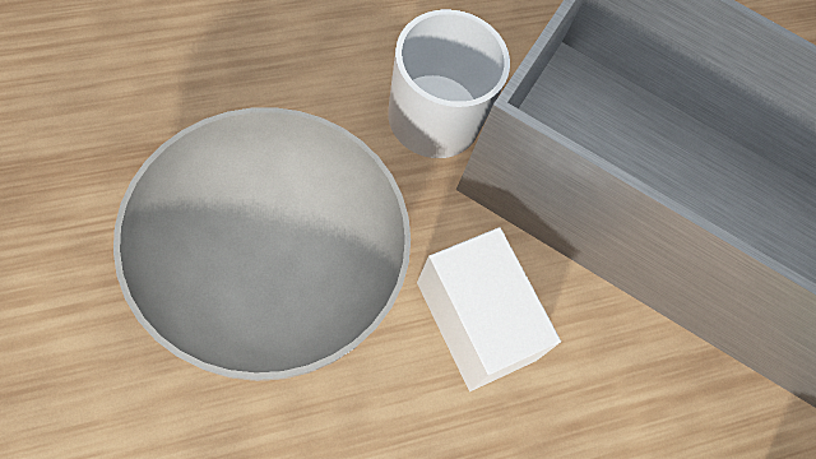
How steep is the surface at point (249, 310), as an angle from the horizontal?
about 3 degrees
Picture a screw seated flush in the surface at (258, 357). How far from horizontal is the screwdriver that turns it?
about 41 degrees
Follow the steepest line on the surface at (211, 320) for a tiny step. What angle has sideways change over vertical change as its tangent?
about 54 degrees
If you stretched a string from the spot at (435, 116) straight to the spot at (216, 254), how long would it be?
about 0.14 m
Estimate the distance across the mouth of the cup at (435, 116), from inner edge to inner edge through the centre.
about 0.06 m
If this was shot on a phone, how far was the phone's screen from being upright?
about 66 degrees
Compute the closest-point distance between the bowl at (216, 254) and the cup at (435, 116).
about 0.04 m
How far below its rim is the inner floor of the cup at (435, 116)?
about 0.06 m
